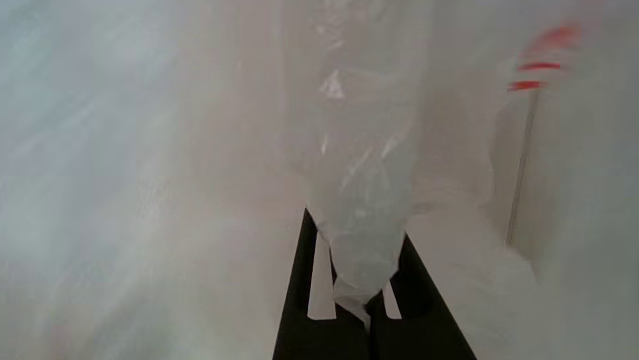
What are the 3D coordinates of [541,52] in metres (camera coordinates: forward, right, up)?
(0.224, 0.111, 0.063)

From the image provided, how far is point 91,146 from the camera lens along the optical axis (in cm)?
24.3

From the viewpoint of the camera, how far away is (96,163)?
24.5 cm

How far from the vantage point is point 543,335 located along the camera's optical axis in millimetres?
307

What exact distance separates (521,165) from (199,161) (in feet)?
0.60

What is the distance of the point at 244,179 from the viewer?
234 millimetres

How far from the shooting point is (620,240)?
0.25 meters

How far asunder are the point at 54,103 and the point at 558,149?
0.28 m

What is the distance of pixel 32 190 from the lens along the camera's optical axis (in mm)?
236

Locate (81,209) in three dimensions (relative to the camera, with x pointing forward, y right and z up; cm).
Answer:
(24.2, -13.7, -1.7)

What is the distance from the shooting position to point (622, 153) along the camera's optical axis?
0.750 ft

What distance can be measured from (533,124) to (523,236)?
7.4 centimetres

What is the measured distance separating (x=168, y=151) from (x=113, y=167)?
3.4 centimetres

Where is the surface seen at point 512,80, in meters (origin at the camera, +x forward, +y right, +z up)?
(0.233, 0.101, 0.052)

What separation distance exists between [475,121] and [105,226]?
21.6 cm

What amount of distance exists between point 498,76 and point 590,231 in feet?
0.36

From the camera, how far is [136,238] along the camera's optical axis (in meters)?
0.24

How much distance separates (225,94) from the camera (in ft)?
0.77
